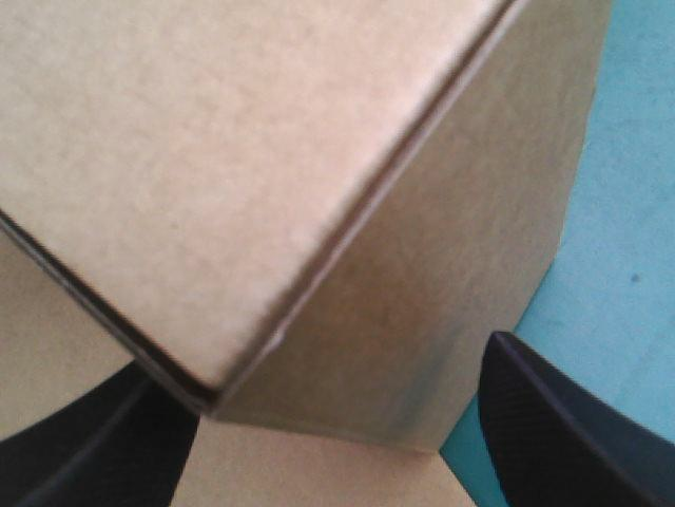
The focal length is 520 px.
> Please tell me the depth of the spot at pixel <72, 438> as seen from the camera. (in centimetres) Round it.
~7 cm
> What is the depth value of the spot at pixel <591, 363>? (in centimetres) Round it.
~22 cm
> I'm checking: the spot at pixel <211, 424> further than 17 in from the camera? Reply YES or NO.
NO
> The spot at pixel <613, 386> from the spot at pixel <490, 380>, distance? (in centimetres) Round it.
~13 cm
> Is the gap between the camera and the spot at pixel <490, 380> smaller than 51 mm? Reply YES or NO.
NO
